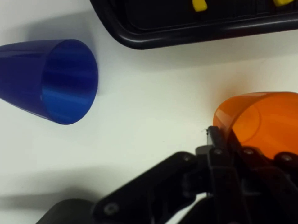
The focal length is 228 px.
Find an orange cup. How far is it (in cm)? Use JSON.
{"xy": [297, 124], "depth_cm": 18.7}
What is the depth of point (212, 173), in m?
0.10
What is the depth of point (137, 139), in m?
0.27
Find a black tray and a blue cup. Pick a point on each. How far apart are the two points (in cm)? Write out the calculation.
Black tray: at (195, 37), depth ≈ 19.8 cm
Blue cup: at (18, 72), depth ≈ 18.3 cm
Gap in the image plane ≈ 14.7 cm
Depth gap = 19.8 - 18.3 = 1.5 cm
Straight-line distance = √(gap in the image plane² + depth gap²) = √(14.7² + 1.5²) = 14.8 cm
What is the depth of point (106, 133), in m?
0.27
